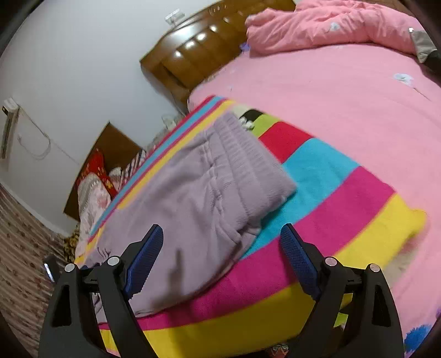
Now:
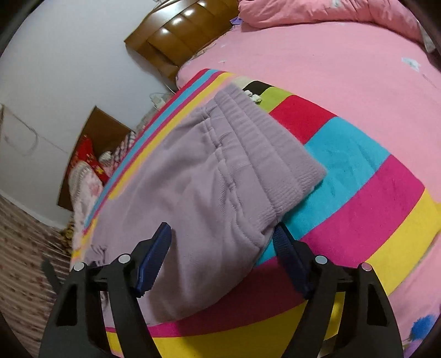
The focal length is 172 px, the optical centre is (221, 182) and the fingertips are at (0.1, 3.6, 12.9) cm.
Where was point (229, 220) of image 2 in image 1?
[214, 221]
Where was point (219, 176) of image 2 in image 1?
[210, 189]
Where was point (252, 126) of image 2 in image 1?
[239, 150]
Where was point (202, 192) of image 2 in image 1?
[197, 201]
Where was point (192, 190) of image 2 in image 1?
[189, 200]
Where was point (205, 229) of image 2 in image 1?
[196, 229]
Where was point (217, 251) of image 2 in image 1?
[204, 246]
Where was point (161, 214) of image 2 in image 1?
[162, 220]
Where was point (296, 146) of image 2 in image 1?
[267, 166]
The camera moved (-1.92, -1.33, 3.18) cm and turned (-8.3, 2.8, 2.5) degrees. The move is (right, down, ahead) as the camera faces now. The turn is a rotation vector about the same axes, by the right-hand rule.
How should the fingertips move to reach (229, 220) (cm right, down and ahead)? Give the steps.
Same point in image 1: (214, 221)
Lens distortion: small
Without the rotation = (214, 221) rotated by (8.3, -2.8, -2.5) degrees = (207, 196)
Shift in y = 196 - 220 = -24 px
Pixels from centre = 196 - 182 = 14 px
Depth = (focal length * move down - pixels from centre * move ahead) / shift = (172 * (-1.33) - 14 * 3.18) / (-24) = (-228.76 - 44.52) / (-24) = -273.28 / (-24) = 11.4 cm
Right of the camera = (x - centre x) * depth / focal length = (229 - 221) * 11.4 / 172 = 0.5 cm
Down from the camera = (y - centre y) * depth / focal length = (220 - 182) * 11.4 / 172 = 2.5 cm
Offset = (right, down, depth) - fingertips = (0.5, 2.5, 11.4) - (0.1, 3.6, 12.9) = (0.4, -1.1, -1.5) cm
Would closing now pinch that exact spot? maybe
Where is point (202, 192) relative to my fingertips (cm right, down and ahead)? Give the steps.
Same point in image 1: (197, 201)
Lens distortion: small
Without the rotation = (197, 201) rotated by (8.3, -2.8, -2.5) degrees = (189, 177)
Shift in y = 177 - 192 = -15 px
Pixels from centre = 177 - 182 = -5 px
Depth = (focal length * move down - pixels from centre * move ahead) / shift = (172 * (-1.33) - (-5) * 3.18) / (-15) = (-228.76 - (-15.9)) / (-15) = -212.86 / (-15) = 14.2 cm
Right of the camera = (x - centre x) * depth / focal length = (202 - 221) * 14.2 / 172 = -1.6 cm
Down from the camera = (y - centre y) * depth / focal length = (192 - 182) * 14.2 / 172 = 0.8 cm
Offset = (right, down, depth) - fingertips = (-1.6, 0.8, 14.2) - (0.1, 3.6, 12.9) = (-1.7, -2.8, 1.3) cm
Would closing now pinch that exact spot? no
